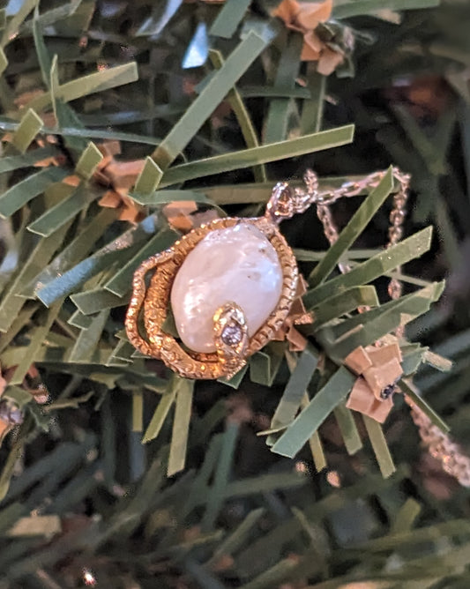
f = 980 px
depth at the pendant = 11.2cm
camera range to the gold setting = 11.1cm
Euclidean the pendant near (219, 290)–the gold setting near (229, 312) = 0.3cm
